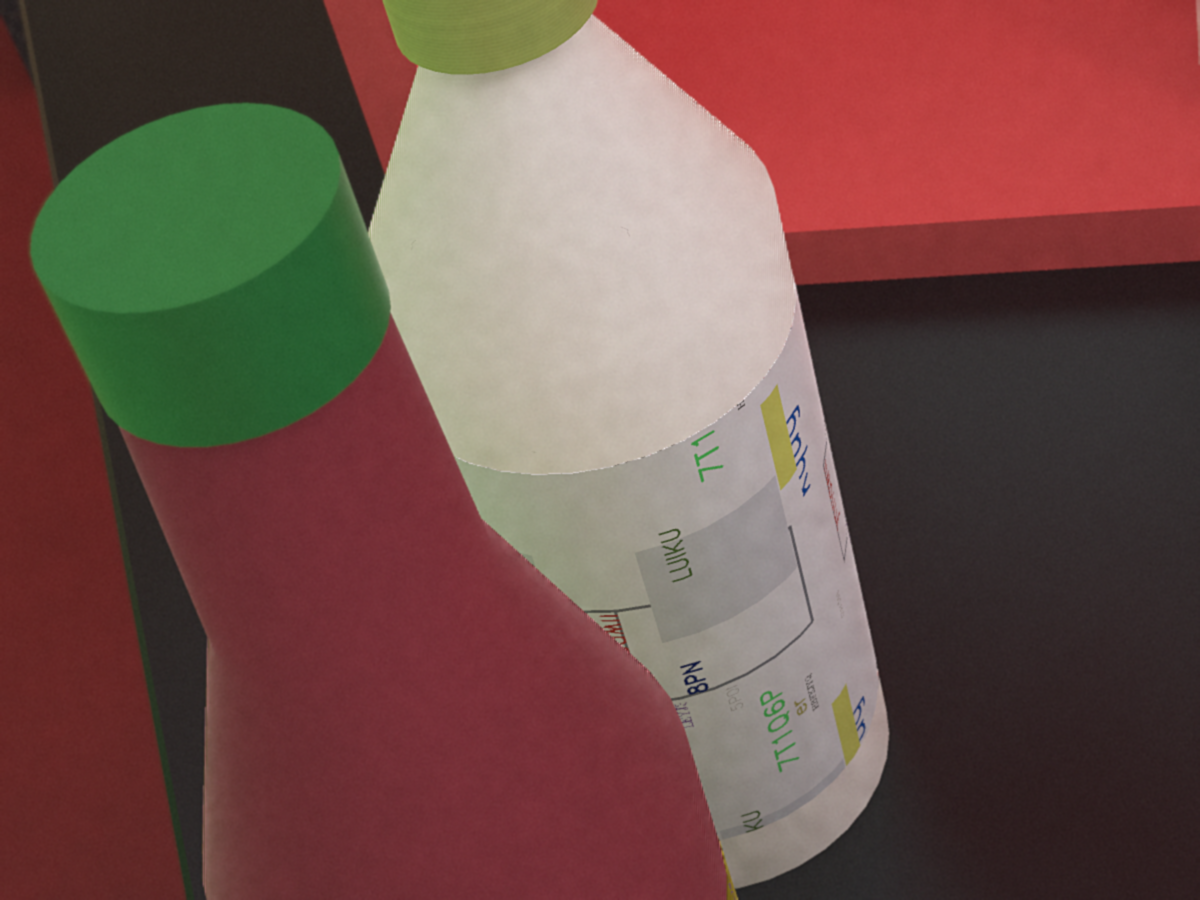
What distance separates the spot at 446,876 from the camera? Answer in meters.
It's roughly 0.260 metres from the lens.
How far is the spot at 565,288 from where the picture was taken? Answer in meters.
Roughly 0.350 metres.
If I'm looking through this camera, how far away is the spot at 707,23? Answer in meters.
That's 0.607 metres.
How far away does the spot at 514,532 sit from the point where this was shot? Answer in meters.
Roughly 0.380 metres from the viewpoint.
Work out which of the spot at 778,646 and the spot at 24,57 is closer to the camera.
The spot at 778,646 is in front.
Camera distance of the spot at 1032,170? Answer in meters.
About 0.540 metres from the camera.
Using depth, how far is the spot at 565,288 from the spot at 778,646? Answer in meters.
It's about 0.085 metres.
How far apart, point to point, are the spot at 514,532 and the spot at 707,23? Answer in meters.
About 0.259 metres apart.
